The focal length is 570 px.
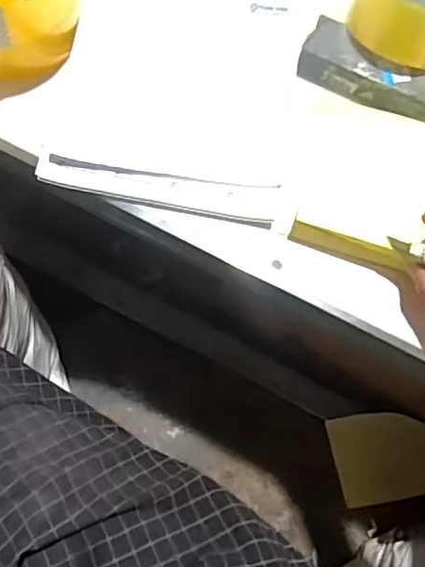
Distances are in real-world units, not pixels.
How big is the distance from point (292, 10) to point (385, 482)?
0.673 m

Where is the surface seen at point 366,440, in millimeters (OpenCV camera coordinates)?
(232, 237, 892)

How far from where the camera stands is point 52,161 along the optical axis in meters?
0.468

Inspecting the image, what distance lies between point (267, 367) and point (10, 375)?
0.525 metres

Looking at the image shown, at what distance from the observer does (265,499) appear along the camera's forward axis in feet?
2.871

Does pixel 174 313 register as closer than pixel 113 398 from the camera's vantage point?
No

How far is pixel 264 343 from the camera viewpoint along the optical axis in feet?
3.108

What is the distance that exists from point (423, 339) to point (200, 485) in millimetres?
214

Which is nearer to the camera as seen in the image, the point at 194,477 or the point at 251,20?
the point at 194,477

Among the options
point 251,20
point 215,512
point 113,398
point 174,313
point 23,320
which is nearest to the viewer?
point 215,512

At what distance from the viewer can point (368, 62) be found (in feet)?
1.690

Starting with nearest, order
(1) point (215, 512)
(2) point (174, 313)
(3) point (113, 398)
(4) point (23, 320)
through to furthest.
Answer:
(1) point (215, 512), (4) point (23, 320), (3) point (113, 398), (2) point (174, 313)

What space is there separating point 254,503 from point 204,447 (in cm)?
10.9

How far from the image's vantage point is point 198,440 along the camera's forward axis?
885 millimetres

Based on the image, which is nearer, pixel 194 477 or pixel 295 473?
pixel 194 477

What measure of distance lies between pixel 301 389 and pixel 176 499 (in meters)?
0.511

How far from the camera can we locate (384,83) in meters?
0.509

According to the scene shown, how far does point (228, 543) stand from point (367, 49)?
0.432m

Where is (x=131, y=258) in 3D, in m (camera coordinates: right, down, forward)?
(-0.152, -0.046, 1.056)

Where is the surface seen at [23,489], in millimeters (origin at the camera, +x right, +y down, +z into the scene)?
(-134, 145, 400)

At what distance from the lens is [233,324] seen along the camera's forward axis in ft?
3.160

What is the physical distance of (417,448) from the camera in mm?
870

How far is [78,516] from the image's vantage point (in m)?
0.402
